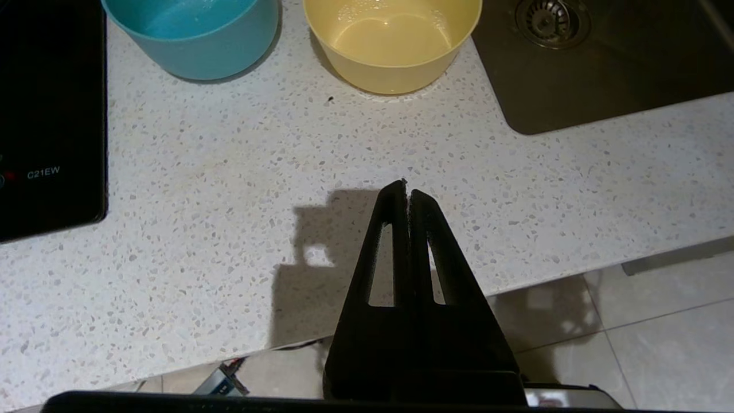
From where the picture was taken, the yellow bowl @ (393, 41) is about 36.4 cm away.
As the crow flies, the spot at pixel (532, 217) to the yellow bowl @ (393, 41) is 21.3 cm.
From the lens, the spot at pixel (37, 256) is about 30.3 cm away.
